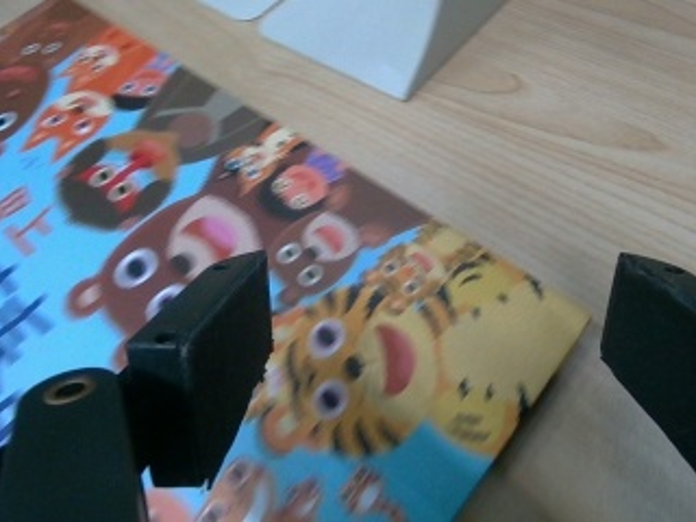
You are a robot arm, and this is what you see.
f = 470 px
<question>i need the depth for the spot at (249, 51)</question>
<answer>7.8 inches</answer>
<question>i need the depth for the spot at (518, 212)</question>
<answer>5.4 inches</answer>
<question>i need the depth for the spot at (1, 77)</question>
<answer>8.6 inches</answer>
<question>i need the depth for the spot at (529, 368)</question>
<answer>4.5 inches</answer>
